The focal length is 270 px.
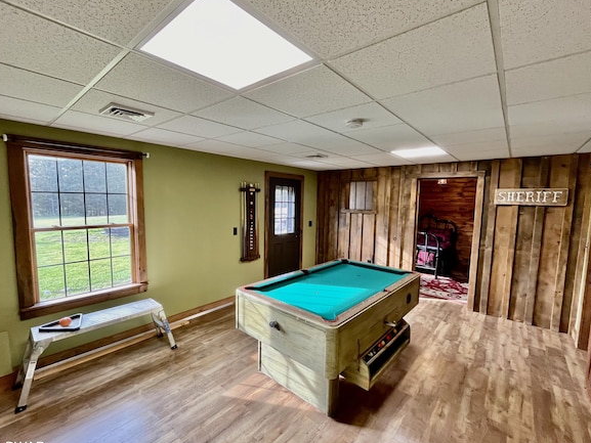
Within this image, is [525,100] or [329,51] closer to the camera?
[329,51]

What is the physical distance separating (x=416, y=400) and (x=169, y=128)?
10.8 feet

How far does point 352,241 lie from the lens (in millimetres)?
5744

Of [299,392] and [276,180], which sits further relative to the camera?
[276,180]

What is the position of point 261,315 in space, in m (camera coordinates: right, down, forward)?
(-0.29, 0.80, 2.30)

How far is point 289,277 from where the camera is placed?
9.92 feet

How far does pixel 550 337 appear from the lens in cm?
361

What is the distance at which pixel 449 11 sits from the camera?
0.94 metres

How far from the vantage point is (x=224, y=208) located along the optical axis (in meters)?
4.22

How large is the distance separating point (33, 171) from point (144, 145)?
1080mm

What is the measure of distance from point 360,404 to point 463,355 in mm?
1538

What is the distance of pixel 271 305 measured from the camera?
7.25ft

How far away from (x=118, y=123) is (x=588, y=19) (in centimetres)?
291

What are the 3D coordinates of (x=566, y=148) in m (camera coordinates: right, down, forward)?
(3.13, -0.84, 3.29)

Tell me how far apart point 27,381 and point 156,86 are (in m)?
2.58

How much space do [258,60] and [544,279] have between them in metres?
4.67

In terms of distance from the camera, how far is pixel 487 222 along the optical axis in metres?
4.23

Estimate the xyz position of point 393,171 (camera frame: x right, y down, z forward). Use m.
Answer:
(1.79, -0.92, 5.12)

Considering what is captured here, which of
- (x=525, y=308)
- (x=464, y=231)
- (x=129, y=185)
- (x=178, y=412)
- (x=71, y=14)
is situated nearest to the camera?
(x=71, y=14)

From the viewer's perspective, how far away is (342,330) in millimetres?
1894

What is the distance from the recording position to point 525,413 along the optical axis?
2.26 metres

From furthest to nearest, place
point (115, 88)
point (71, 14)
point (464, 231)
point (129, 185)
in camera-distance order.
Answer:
point (464, 231)
point (129, 185)
point (115, 88)
point (71, 14)

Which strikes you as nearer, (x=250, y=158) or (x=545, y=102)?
(x=545, y=102)
